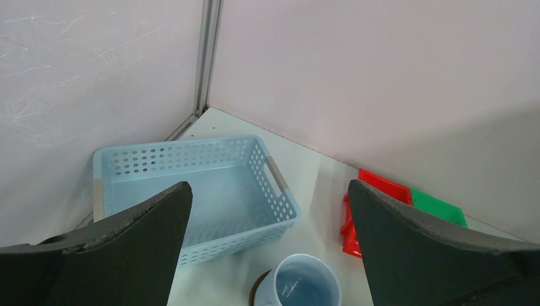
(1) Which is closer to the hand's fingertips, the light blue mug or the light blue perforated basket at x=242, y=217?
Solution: The light blue mug is nearer.
